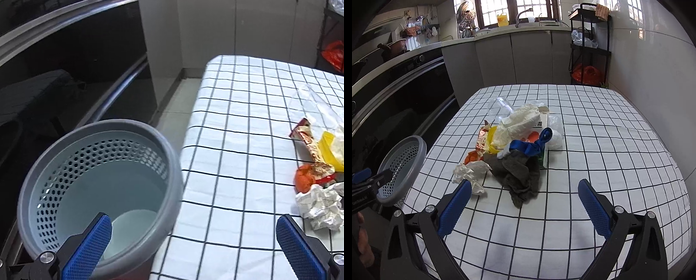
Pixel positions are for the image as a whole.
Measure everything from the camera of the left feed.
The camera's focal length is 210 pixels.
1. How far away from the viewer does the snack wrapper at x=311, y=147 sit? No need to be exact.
24 cm
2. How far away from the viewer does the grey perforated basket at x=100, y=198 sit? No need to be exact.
44 cm
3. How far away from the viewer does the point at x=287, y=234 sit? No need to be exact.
8 cm
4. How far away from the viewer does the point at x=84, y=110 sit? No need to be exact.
53 cm
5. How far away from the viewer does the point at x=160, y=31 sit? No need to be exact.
92 cm
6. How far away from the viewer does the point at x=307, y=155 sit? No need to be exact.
27 cm
